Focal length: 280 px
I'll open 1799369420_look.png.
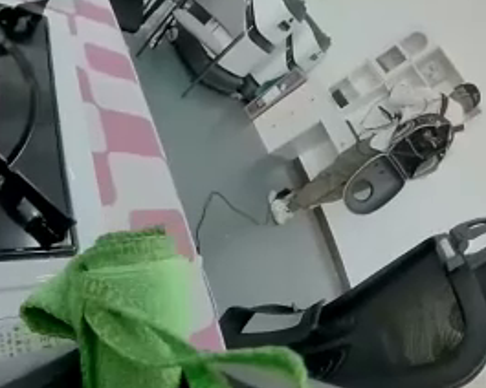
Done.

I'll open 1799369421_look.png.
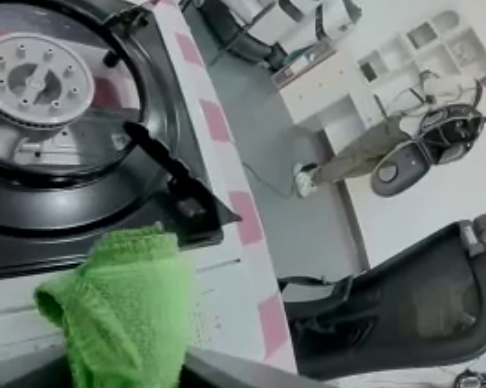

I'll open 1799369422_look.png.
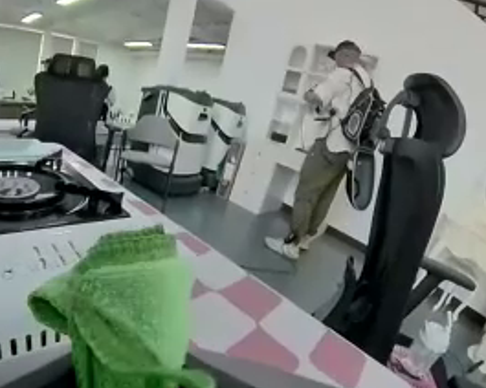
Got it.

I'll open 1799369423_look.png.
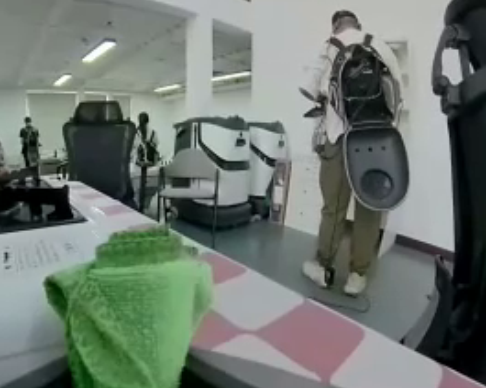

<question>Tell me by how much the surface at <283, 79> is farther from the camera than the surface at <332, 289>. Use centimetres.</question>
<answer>145.3</answer>
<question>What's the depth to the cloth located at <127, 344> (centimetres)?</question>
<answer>6.5</answer>
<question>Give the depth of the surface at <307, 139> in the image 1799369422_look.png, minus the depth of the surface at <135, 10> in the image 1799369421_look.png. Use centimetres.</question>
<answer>297.9</answer>
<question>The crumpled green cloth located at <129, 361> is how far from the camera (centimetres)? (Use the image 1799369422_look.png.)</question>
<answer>6.4</answer>
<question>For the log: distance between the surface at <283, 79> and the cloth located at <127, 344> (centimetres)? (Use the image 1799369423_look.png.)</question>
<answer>355.6</answer>
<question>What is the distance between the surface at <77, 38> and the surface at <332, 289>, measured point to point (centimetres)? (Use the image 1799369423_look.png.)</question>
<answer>462.7</answer>
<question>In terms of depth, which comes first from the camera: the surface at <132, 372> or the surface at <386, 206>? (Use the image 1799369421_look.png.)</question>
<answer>surface at <132, 372></answer>
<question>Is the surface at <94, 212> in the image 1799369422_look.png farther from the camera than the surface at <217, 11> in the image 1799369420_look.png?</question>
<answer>nope</answer>
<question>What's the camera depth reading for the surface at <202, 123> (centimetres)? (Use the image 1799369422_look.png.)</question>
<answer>275.2</answer>
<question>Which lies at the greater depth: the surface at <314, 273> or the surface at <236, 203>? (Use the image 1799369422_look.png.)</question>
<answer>surface at <236, 203></answer>
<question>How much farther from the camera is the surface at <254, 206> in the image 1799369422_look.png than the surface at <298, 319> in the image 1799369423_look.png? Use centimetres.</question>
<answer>285.0</answer>
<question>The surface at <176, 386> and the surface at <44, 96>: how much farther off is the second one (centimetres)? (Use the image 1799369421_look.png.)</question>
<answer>4.5</answer>
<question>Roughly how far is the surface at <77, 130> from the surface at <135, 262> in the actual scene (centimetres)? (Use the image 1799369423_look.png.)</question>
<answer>191.8</answer>
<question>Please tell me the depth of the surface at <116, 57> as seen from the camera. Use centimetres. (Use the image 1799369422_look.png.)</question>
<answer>451.5</answer>
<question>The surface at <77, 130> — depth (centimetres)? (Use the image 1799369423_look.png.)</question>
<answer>161.2</answer>
